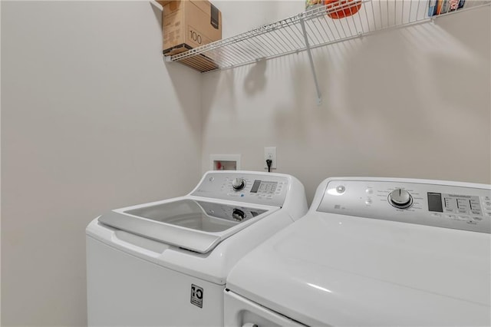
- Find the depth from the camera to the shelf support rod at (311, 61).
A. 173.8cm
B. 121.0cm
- B. 121.0cm
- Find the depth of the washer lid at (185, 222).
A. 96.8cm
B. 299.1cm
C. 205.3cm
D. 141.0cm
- A. 96.8cm
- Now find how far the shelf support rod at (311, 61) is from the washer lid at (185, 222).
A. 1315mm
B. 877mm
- B. 877mm
